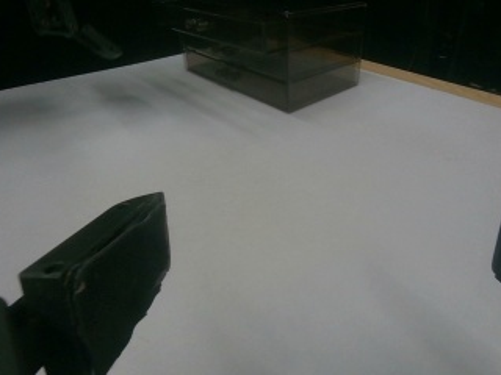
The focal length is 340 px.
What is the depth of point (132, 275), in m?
0.07
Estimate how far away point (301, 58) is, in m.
0.37
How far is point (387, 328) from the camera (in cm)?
17.7
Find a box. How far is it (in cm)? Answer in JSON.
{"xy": [276, 52], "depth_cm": 36.1}
